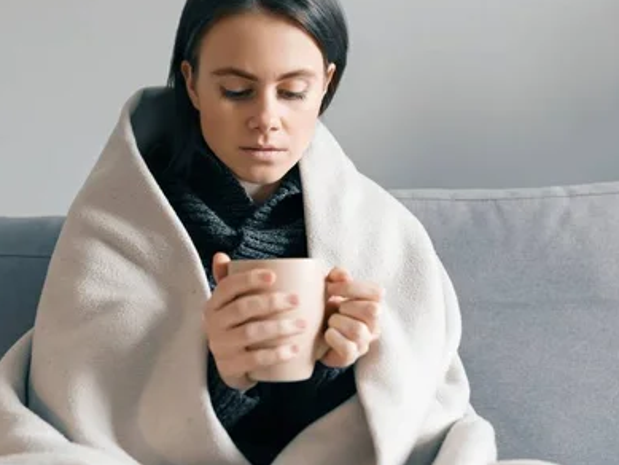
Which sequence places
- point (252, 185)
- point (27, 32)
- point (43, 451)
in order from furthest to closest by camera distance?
point (27, 32), point (252, 185), point (43, 451)

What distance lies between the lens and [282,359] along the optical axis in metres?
1.03

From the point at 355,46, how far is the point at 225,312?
0.92 m

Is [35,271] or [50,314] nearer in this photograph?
[50,314]

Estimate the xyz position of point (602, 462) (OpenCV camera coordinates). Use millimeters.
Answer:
(355, 279, 1402)

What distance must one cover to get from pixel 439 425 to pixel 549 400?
263mm

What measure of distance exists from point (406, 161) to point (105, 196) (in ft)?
2.47

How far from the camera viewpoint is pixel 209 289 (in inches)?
48.0

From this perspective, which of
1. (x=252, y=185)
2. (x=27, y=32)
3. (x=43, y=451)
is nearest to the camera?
(x=43, y=451)

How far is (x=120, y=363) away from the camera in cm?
121

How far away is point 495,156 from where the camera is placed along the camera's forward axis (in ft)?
6.32

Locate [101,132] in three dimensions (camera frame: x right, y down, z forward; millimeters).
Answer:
(-334, -160, 1828)

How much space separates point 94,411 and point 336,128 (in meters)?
0.84

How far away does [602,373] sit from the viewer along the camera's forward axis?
4.74ft

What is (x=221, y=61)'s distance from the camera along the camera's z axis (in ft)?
3.93

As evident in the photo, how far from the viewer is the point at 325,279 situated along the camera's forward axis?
1.11 m

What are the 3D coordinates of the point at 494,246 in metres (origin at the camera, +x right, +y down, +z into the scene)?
(0.24, 0.02, 1.51)

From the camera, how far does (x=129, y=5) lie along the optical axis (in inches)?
71.8

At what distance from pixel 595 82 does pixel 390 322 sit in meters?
0.90

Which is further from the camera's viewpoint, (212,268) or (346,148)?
(346,148)

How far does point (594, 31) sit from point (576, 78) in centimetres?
9

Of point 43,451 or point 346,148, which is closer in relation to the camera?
point 43,451

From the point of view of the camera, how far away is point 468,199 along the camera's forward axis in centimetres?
157
